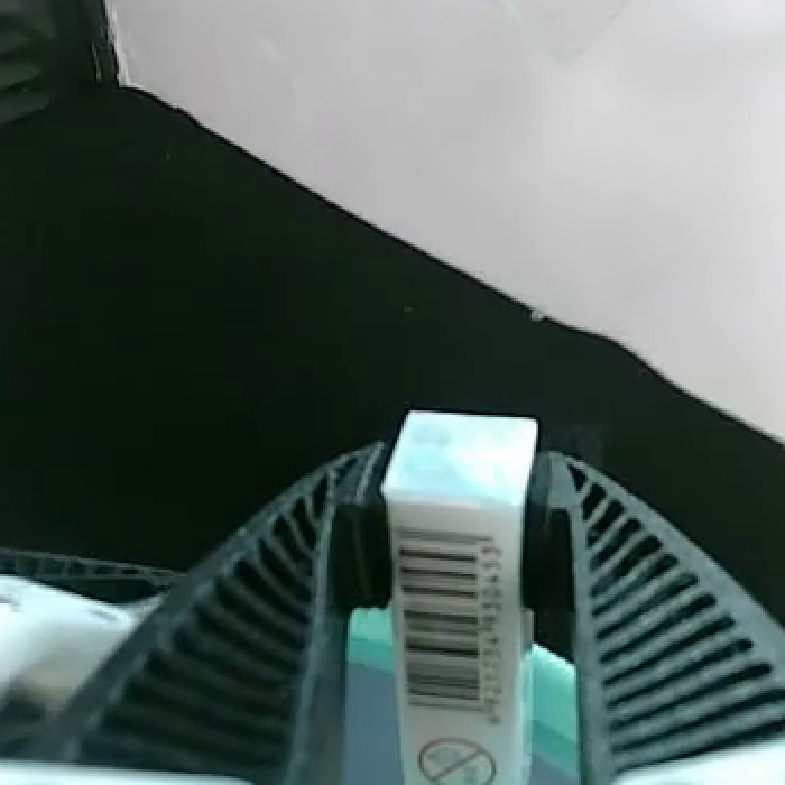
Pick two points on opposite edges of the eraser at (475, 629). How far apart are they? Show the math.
True span ≈ 1.8 cm
Opposite edges: (394, 627), (530, 631)
Apparent span = √((530 − 394)² + (631 − 627)²) = 136 px
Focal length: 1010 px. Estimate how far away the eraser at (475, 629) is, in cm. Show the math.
Distance from the camera = focal length × true span / apparent span = 1010 × 1.8 / 136 = 13.4 cm
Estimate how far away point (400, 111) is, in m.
0.533
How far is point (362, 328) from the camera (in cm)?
53.0
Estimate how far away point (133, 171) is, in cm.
61.8
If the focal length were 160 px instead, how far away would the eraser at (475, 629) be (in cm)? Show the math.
Distance from the camera = focal length × true span / apparent span = 160 × 1.8 / 136 = 2.1 cm
